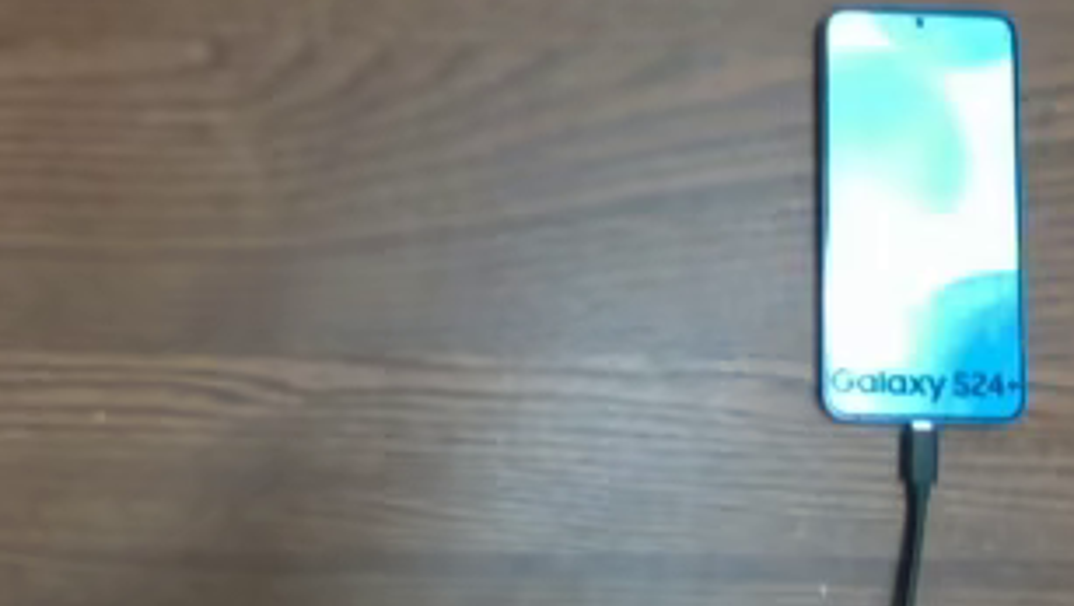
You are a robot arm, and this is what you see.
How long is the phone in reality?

15.7 centimeters

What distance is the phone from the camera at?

43.1 centimeters

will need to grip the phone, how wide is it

7.6 centimeters

